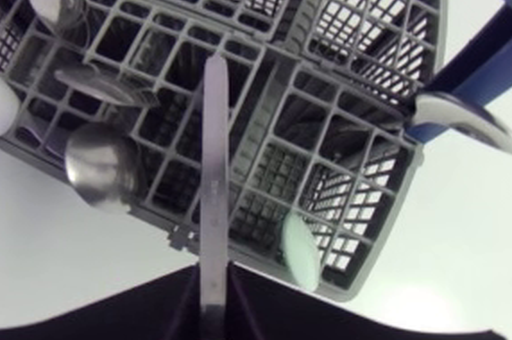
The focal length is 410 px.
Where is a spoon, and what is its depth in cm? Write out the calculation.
Position in the image: (101, 153)
Endpoints: (103, 124), (103, 208)
Span in pixels = 208 - 124 = 84 px
Physical span: about 2.5 cm
Depth = focal length * physical span / span in pixels = 410 * 2.5 / 84 = 12.2 cm
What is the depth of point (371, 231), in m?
0.135
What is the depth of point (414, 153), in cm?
13.5
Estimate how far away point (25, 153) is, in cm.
13.5
